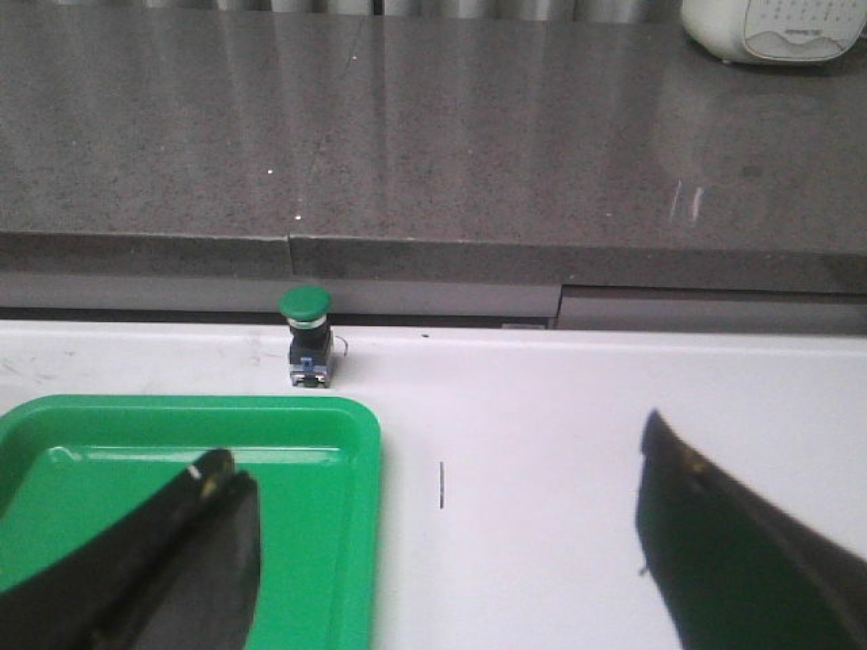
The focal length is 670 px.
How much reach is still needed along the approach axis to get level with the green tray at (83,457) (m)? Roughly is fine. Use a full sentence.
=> For the fingertips to be even with the green tray at (83,457), the arm must advance 0.30 m.
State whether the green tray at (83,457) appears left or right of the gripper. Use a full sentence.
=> To reach the green tray at (83,457), the hand has to go left.
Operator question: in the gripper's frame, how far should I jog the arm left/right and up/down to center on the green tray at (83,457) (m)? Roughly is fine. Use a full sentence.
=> Aligning the claw with the green tray at (83,457) in the gripper frame takes 0.25 m to the left and 0.19 m down.
